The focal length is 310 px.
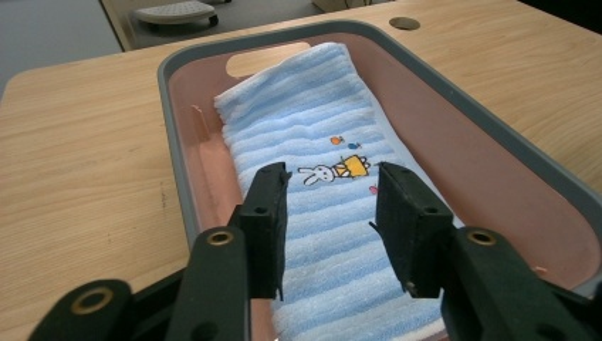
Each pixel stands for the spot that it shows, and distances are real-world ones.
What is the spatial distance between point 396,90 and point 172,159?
0.640 feet

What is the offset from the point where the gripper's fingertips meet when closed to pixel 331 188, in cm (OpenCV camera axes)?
(1.4, 0.6, 13.0)

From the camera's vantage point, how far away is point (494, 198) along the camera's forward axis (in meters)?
0.206

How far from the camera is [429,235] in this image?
0.245 feet

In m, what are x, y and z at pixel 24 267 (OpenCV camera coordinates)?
(-0.199, 0.070, 0.220)

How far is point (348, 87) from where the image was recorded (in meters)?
0.291

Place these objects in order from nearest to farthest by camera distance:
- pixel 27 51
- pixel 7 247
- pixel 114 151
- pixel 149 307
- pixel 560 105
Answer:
pixel 149 307 < pixel 7 247 < pixel 114 151 < pixel 560 105 < pixel 27 51

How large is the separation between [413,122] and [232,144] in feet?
0.529

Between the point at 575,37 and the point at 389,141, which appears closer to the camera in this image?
the point at 389,141

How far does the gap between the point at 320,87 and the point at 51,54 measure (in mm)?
1283

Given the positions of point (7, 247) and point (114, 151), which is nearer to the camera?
point (7, 247)

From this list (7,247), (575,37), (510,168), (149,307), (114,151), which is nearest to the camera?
(149,307)

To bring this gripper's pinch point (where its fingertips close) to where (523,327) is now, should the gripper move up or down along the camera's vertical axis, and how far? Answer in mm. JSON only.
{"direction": "down", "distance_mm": 17}

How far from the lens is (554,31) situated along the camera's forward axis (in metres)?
0.471

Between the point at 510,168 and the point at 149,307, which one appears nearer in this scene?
the point at 149,307

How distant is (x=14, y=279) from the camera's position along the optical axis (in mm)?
215

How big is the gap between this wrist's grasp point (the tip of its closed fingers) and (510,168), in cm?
14.3

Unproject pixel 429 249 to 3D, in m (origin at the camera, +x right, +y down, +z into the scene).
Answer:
(0.032, 0.019, 0.076)

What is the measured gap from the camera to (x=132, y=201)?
25.8 cm

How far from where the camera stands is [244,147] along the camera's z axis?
0.273 metres

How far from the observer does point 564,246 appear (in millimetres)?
169

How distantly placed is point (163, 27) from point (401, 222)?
2001mm

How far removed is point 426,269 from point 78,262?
24.6 cm

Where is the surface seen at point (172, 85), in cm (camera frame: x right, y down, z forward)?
(-10.2, -6.7, 24.2)

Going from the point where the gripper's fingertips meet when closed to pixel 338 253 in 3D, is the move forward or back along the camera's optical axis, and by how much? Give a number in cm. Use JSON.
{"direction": "forward", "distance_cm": 9.5}

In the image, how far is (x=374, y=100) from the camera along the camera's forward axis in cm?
29.5

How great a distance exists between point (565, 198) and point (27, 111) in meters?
0.486
